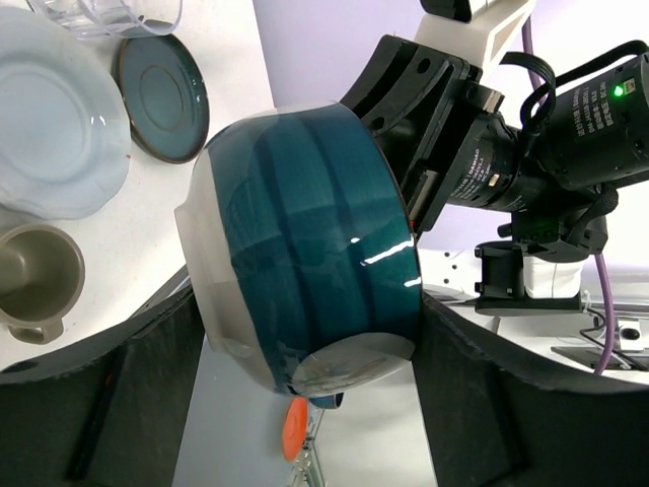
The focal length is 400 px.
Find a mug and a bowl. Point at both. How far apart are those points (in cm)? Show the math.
Mug: at (42, 259), depth ≈ 28.3 cm
Bowl: at (294, 225), depth ≈ 10.6 cm
Gap in the image plane ≈ 19.5 cm
Depth gap = 28.3 - 10.6 = 17.7 cm
Total distance = √(gap in the image plane² + depth gap²) = √(19.5² + 17.7²) = 26.3 cm
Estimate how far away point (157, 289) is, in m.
0.43
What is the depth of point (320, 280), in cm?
10.7
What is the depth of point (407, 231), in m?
0.11
